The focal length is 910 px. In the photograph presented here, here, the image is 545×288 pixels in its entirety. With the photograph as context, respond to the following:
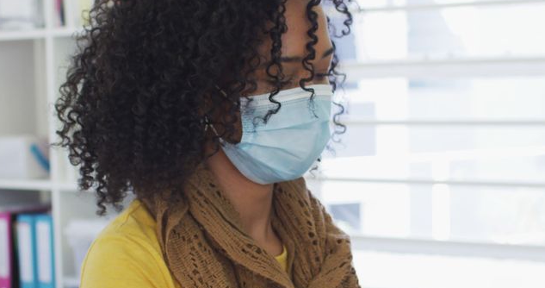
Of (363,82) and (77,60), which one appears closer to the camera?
(77,60)

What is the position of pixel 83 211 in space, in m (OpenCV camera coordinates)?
(-0.58, 0.21, 2.78)

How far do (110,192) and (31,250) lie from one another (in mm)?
1530

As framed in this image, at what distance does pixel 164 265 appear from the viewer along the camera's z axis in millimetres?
1191

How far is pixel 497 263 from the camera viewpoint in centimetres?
211

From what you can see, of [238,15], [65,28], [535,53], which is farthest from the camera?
[65,28]

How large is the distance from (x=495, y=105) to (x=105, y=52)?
1.14 metres

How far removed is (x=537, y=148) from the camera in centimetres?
206

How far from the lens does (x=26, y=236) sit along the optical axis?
9.05 feet

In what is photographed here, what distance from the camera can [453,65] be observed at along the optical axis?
2160mm

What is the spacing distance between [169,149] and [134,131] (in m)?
0.06

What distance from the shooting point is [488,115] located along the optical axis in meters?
2.14

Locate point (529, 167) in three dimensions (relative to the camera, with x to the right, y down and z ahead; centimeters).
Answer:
(58, 5, 206)

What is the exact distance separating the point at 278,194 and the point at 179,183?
23 cm

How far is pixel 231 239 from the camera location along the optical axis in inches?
48.9

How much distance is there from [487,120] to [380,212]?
369 millimetres

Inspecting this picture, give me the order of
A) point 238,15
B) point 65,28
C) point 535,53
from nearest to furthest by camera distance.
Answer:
point 238,15
point 535,53
point 65,28

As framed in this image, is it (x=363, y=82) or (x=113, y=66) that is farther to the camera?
(x=363, y=82)

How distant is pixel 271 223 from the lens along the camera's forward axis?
143cm

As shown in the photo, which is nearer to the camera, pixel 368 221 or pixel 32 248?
pixel 368 221

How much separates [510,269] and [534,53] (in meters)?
0.50

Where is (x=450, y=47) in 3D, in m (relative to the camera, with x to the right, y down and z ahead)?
(0.43, -0.23, 2.19)

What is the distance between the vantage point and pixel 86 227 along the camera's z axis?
2.62 metres
